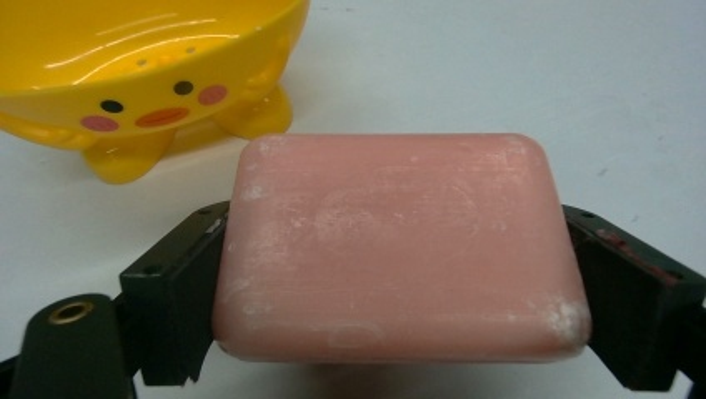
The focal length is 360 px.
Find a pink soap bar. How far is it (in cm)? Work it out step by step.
Location: (400, 260)
Endpoints: (223, 248), (571, 248)
Size in pixels = 571 - 223 = 348 px
Real size: about 7.1 cm
Depth = focal length * real size / size in pixels = 360 * 7.1 / 348 = 7.3 cm
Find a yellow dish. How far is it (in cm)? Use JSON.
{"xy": [115, 95], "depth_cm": 10.4}
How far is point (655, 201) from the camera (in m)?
0.145
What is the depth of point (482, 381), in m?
0.115
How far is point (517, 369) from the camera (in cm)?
11.6
